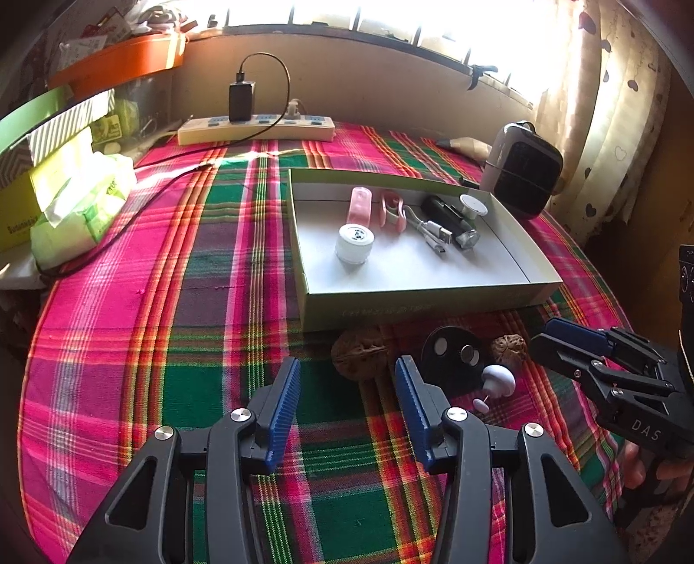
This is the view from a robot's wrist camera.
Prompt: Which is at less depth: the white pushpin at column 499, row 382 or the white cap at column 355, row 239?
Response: white pushpin

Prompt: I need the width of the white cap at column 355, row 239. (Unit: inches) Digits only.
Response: 1.0

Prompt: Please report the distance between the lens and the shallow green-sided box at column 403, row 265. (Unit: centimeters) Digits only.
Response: 21.0

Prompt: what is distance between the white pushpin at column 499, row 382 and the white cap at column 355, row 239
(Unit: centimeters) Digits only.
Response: 13.7

